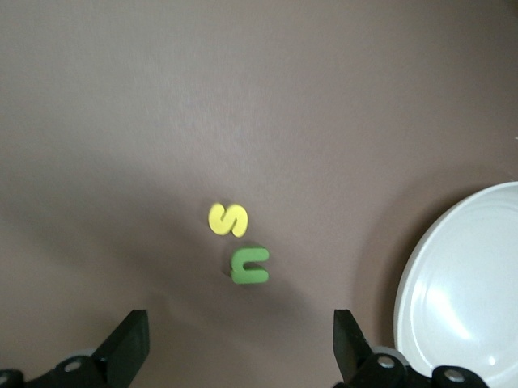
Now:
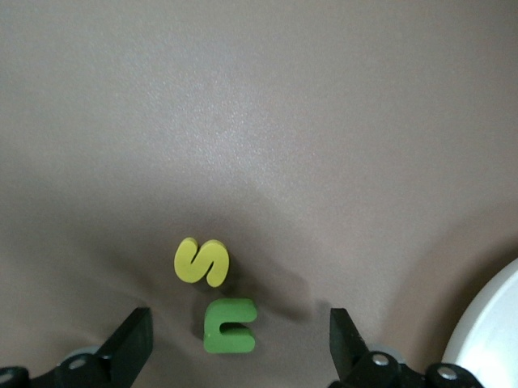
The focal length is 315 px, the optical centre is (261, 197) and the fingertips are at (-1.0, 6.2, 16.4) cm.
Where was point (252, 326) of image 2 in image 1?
[266, 263]
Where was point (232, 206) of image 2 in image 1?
[247, 179]
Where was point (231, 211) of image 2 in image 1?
[246, 182]
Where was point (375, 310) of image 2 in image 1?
[352, 251]
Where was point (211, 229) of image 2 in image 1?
[233, 196]
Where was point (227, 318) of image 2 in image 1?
[248, 258]
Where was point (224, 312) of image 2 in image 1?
[246, 254]
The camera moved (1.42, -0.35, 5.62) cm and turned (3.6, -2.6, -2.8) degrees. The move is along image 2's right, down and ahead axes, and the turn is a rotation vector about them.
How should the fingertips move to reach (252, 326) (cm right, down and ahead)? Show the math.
Match in image 1: (266, 263)
Lens distortion: small
With the camera's turn undone = (266, 263) rotated by (-3.6, 2.6, 2.8) degrees = (277, 285)
Disparity in y = 285 − 326 = -41 px
Pixels from centre = 285 − 197 = 88 px
Depth = (focal length × move down − pixels from centre × move ahead) / disparity = (315 × (-0.35) − 88 × 5.62) / (-41) = (-110.25 − 494.56) / (-41) = -604.81 / (-41) = 14.8 cm
Right of the camera = (x − centre x) × depth / focal length = (252 − 261) × 14.8 / 315 = -0.4 cm
Down from the camera = (y − centre y) × depth / focal length = (326 − 197) × 14.8 / 315 = 6.1 cm
Offset = (right, down, depth) − fingertips = (-0.4, 6.1, 14.8) − (-1.0, 6.2, 16.4) = (0.6, -0.1, -1.6) cm
Would closing now pinch that exact spot? yes
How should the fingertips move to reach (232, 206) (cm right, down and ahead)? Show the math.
Match in image 1: (247, 179)
Lens distortion: small
With the camera's turn undone = (247, 179) rotated by (-3.6, 2.6, 2.8) degrees = (262, 199)
Disparity in x = 262 − 232 = 30 px
Pixels from centre = 262 − 261 = 1 px
Depth = (focal length × move right − pixels from centre × move ahead) / disparity = (315 × 1.42 − 1 × 5.62) / 30 = (447.3 − 5.62) / 30 = 441.68 / 30 = 14.7 cm
Right of the camera = (x − centre x) × depth / focal length = (232 − 261) × 14.7 / 315 = -1.4 cm
Down from the camera = (y − centre y) × depth / focal length = (206 − 197) × 14.7 / 315 = 0.4 cm
Offset = (right, down, depth) − fingertips = (-1.4, 0.4, 14.7) − (-1.0, 6.2, 16.4) = (-0.4, -5.8, -1.7) cm
Would closing now pinch that exact spot? no
